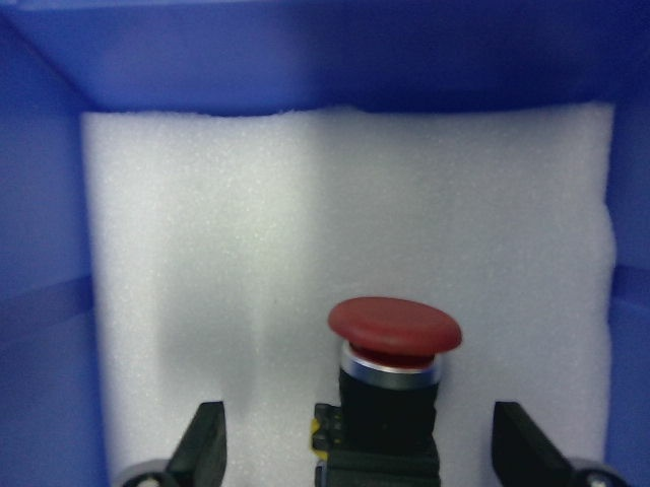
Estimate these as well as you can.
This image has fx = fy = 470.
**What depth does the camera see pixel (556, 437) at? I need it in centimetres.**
16.1cm

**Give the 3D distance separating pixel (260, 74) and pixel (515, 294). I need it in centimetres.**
10.7cm

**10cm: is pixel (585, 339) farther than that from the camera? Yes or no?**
Yes

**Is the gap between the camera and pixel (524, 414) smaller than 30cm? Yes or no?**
Yes

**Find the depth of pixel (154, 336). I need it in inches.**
6.3in

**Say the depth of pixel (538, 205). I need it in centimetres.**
15.3cm

